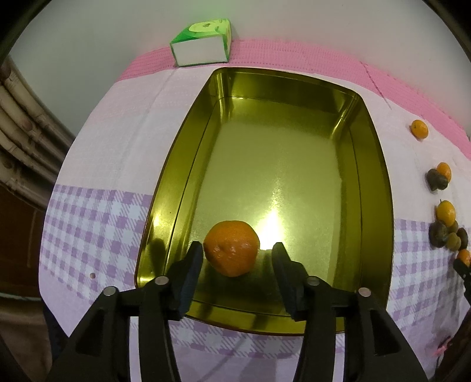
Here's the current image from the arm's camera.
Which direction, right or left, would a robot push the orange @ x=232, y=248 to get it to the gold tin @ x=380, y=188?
right
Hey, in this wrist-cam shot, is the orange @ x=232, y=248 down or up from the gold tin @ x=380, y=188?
down
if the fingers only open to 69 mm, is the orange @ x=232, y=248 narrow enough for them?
yes
